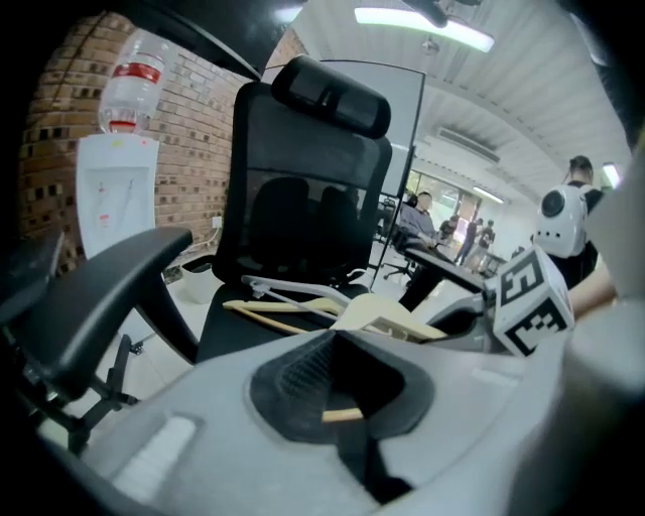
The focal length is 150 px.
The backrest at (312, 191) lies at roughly 37.6 cm from the camera.
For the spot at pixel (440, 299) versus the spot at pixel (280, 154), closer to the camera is the spot at pixel (280, 154).
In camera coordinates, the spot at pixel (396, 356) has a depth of 6.5 cm.
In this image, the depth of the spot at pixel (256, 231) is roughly 34.2 cm.
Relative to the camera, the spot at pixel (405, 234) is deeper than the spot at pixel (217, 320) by 133.5 cm.
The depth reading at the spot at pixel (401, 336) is 18.8 cm.
